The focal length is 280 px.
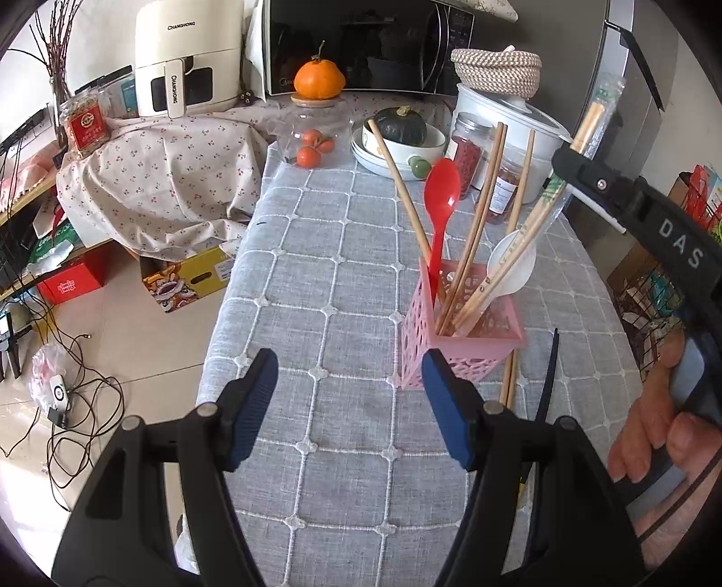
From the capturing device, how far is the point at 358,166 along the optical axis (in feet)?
1.526

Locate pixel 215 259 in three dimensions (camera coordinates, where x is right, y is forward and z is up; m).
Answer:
(-0.306, 0.583, 0.057)

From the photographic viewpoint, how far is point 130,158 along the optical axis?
37.1 cm

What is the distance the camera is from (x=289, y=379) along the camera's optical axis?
0.235m

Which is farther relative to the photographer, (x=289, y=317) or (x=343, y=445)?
(x=289, y=317)

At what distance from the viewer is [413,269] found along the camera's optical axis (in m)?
0.327

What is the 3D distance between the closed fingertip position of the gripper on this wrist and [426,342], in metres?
0.065

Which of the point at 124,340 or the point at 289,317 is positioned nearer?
the point at 289,317

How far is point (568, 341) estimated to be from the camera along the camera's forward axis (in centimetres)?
27.5

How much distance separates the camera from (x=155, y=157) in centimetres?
39.4

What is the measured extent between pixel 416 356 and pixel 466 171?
32.8 cm

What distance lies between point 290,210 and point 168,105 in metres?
0.313

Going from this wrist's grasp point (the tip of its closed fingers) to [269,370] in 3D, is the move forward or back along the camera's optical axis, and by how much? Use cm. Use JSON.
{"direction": "back", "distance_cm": 2.9}

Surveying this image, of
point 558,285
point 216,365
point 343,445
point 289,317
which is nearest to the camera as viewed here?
point 343,445

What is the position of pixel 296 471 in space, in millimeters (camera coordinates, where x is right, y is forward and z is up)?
(-42, 183, -150)

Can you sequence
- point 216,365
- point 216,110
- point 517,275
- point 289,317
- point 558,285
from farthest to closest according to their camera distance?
point 216,110 → point 558,285 → point 289,317 → point 216,365 → point 517,275

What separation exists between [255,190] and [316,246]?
0.917 feet

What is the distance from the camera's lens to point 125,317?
1.880 ft

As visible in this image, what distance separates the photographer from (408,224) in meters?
0.378

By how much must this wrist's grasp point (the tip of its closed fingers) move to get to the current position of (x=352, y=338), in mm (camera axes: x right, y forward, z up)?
(4, 136, -18)

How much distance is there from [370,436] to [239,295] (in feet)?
0.641

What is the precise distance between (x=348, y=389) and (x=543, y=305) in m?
0.283

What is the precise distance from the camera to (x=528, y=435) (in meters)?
0.062

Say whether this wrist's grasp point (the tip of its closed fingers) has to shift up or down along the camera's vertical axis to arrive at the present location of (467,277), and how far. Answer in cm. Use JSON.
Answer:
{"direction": "up", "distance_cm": 4.0}

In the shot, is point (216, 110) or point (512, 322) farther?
point (216, 110)

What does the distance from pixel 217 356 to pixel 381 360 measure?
0.520 feet

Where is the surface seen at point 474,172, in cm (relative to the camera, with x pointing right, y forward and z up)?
(20.6, 39.7, 18.3)
